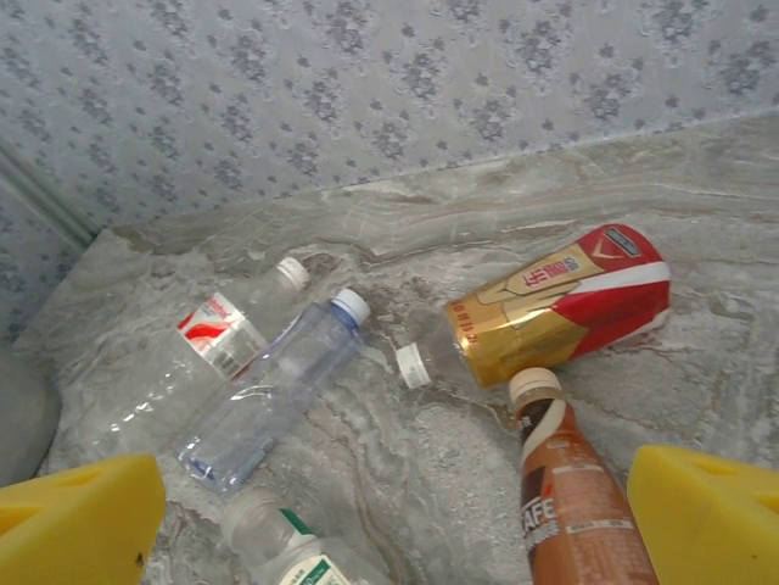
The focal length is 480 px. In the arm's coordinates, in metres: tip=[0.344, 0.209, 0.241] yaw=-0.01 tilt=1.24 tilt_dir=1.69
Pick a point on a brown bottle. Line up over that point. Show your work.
Brown bottle: pixel (582, 539)
Going straight down, the gripper lands: below the picture
Offset right in the picture ≈ 0.031 m
Offset up in the picture ≈ 0.030 m
Picture right, in the arm's axes = (cos(yaw), sin(yaw)) = (cos(-0.01), sin(-0.01)) = (1.000, -0.010)
Picture up, in the arm's axes = (-sin(yaw), cos(yaw)) = (0.010, 1.000)
Move = offset right × picture right + offset up × picture up = 0.031 × (1.000, -0.010) + 0.030 × (0.010, 1.000) = (0.031, 0.030) m
Target = tip + move = (0.344, 0.209) + (0.031, 0.030) = (0.375, 0.239) m
Length of the move = √(0.031² + 0.030²) = 0.043 m
Lined up before the move (within 0.02 m)? 0.043 ≥ 0.02, so no
